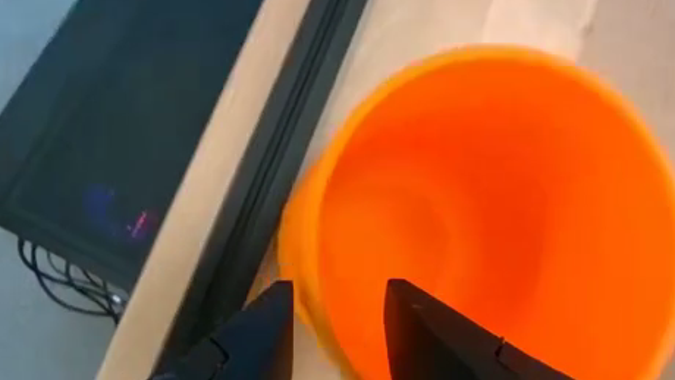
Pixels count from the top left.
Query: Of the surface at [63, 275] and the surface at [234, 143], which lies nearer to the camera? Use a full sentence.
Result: Comparing how far the surface at [63, 275] and the surface at [234, 143] are from the camera, the nearer is the surface at [234, 143].
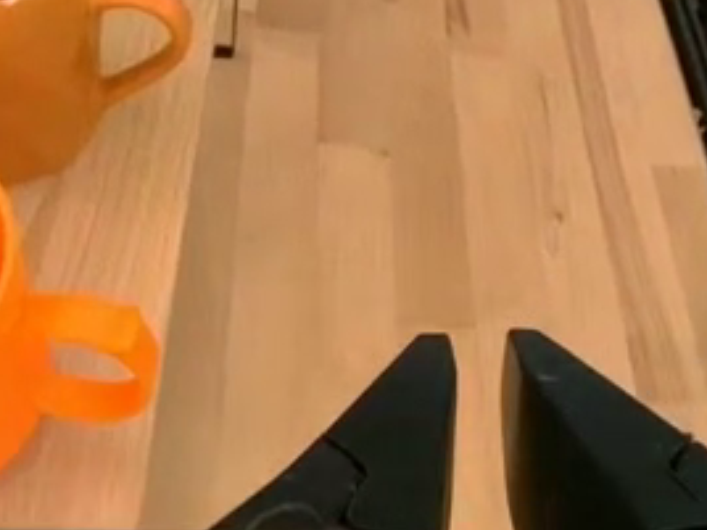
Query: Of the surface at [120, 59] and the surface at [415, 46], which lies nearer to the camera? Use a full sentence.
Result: Comparing how far the surface at [120, 59] and the surface at [415, 46] are from the camera, the nearer is the surface at [120, 59].
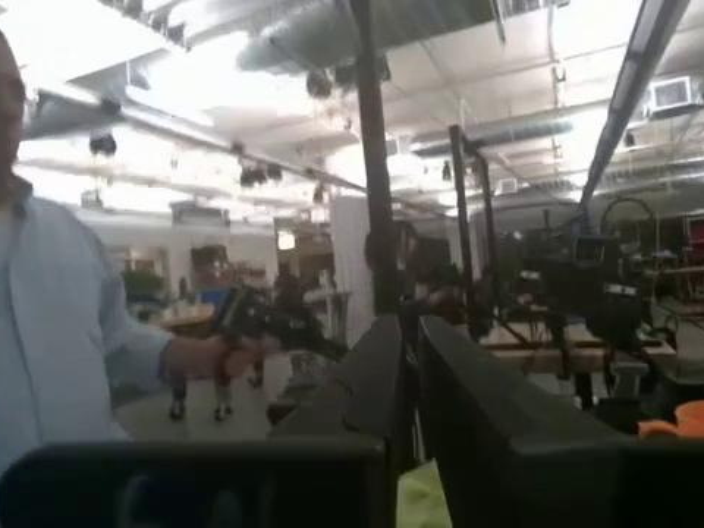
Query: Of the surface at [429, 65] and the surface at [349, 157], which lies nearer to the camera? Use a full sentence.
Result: Comparing how far the surface at [429, 65] and the surface at [349, 157] are from the camera, the nearer is the surface at [429, 65].
